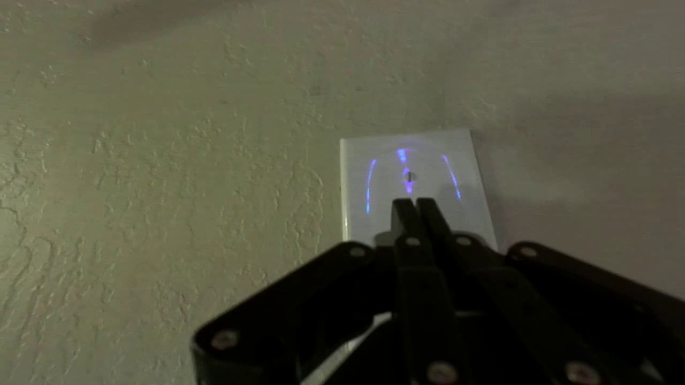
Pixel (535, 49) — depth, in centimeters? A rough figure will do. 27 centimeters
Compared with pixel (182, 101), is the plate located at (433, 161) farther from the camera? nope
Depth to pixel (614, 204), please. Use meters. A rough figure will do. 0.21 meters
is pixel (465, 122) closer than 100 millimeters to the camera nope
